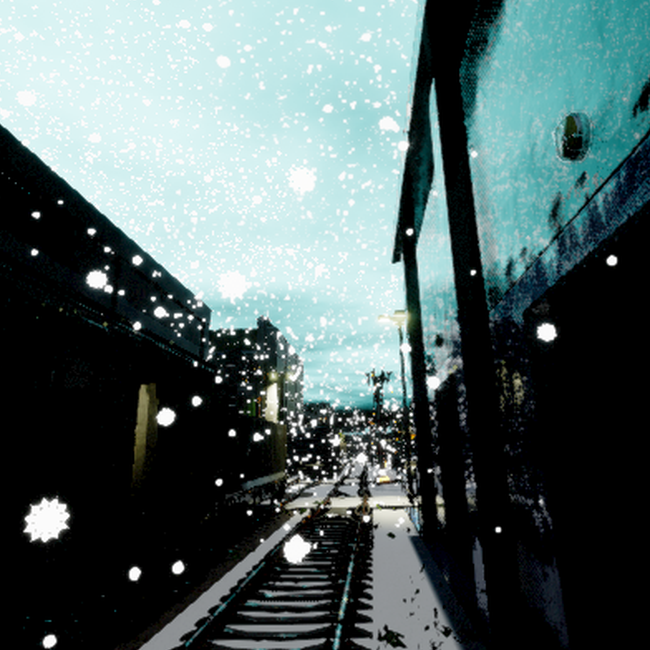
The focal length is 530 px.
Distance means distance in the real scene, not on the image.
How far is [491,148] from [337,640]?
7518mm

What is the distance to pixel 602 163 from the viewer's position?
14.7 ft

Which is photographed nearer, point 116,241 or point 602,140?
point 602,140

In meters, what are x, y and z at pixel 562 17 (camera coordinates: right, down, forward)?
(2.41, -3.12, 5.02)

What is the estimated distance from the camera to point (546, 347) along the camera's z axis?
22.7 ft

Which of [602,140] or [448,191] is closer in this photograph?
[602,140]

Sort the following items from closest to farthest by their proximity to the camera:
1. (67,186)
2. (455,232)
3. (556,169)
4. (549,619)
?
(556,169) → (549,619) → (455,232) → (67,186)

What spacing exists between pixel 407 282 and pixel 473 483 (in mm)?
11684

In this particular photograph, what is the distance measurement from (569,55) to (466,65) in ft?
16.4

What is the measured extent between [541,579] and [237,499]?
13.3 meters

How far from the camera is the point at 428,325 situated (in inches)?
686

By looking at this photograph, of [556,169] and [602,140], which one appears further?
[556,169]

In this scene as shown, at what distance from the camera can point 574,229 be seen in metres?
5.19

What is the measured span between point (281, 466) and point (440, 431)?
14.2 m

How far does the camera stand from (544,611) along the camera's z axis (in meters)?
7.14

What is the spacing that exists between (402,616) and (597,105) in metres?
9.26

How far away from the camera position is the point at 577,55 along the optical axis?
4.76 m

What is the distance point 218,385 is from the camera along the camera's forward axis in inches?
612

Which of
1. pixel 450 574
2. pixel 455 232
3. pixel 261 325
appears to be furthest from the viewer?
pixel 261 325

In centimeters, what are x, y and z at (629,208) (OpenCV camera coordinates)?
(242, -94, 410)

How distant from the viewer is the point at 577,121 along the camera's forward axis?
15.3 ft

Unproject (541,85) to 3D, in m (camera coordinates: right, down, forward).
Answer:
(2.47, -2.75, 5.76)

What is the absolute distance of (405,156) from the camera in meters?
13.3
